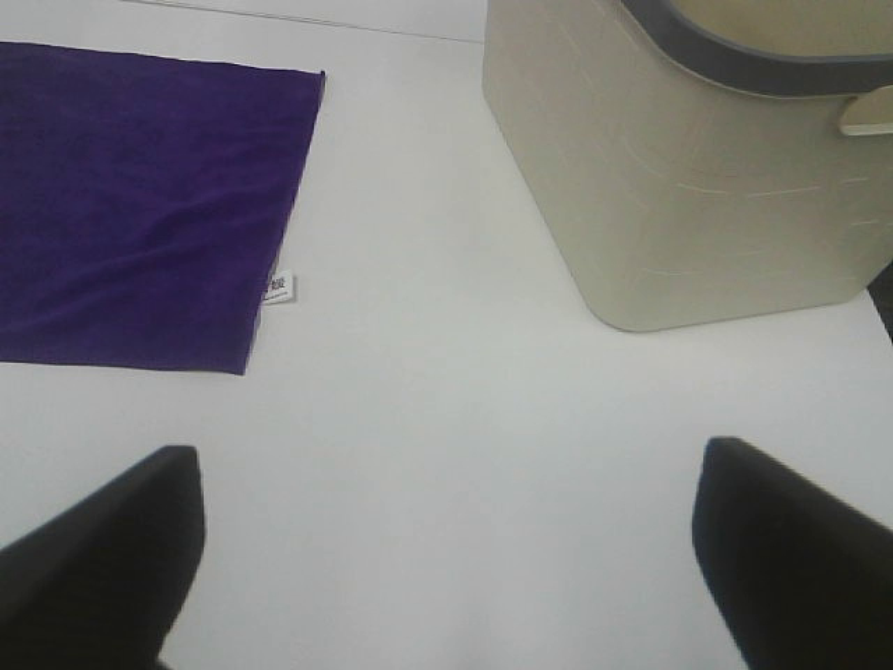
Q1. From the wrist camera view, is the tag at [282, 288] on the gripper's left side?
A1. Yes.

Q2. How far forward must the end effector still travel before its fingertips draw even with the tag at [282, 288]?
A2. Looks like 13.2 inches.

